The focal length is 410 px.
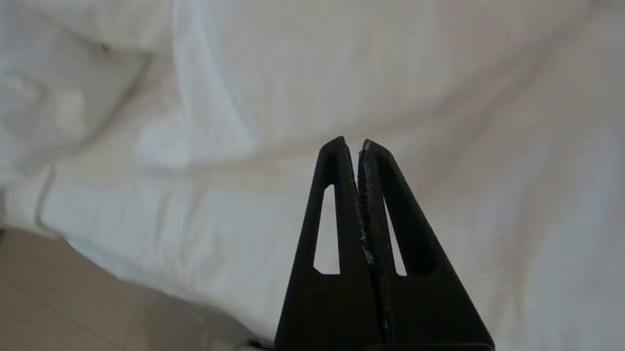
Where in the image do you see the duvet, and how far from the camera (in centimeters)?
(332,35), 28.8 centimeters

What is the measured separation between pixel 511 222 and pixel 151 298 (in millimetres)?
1073

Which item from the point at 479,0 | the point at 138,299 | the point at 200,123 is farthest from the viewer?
the point at 138,299

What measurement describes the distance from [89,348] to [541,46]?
135.8 cm

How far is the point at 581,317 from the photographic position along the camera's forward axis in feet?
0.829

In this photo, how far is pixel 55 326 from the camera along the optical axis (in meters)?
1.294

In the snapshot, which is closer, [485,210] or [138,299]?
[485,210]

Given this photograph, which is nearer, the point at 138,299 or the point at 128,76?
the point at 128,76

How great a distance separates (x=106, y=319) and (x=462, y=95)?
1.238 m

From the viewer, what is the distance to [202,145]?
1.186 ft

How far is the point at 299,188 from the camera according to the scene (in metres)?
0.356

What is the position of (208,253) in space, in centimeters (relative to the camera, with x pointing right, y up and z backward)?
(-10.1, -7.7, -40.6)

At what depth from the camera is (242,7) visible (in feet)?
1.014

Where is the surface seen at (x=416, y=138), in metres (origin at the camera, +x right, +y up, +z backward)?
(0.075, 0.027, -0.293)

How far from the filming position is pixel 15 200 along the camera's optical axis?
0.569 meters

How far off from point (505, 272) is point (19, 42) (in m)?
0.475

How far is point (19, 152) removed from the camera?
44.9 cm

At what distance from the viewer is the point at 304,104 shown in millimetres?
309
